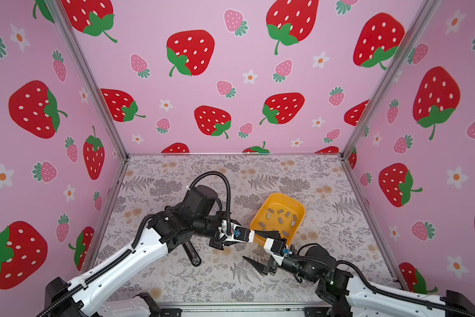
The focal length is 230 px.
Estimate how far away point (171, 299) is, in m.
0.801
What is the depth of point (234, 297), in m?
0.805
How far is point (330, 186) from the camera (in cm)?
111.0
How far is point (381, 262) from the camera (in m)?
0.882
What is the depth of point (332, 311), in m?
0.678
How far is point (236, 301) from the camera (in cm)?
79.8
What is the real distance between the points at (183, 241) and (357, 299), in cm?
43.7
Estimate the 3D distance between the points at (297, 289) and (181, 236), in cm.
54.0
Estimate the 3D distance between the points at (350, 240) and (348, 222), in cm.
8.1
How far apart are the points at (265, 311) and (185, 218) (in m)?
0.484
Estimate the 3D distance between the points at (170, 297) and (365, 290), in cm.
59.6
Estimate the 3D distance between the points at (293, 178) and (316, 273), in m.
0.615
